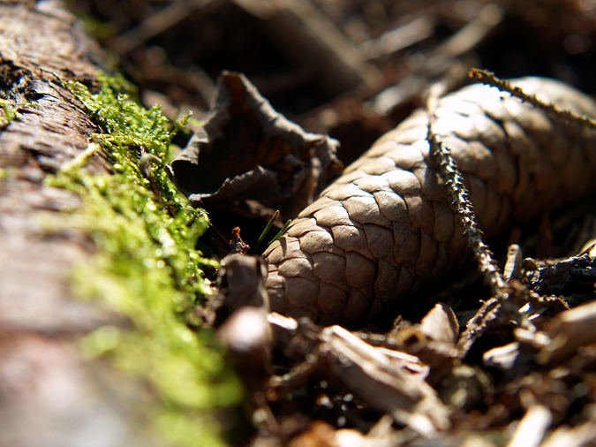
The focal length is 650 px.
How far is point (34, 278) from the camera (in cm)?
11.2
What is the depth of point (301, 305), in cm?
14.6
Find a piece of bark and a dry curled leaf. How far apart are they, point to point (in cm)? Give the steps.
Piece of bark: at (373, 378), depth ≈ 12.5 cm
Dry curled leaf: at (252, 153), depth ≈ 18.1 cm
Difference across the image ≈ 5.6 cm
Depth difference = 18.1 − 12.5 = 5.6 cm
Straight-line distance = √(difference across the image² + depth difference²) = √(5.6² + 5.6²) = 7.9 cm
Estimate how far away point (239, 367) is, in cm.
11.9
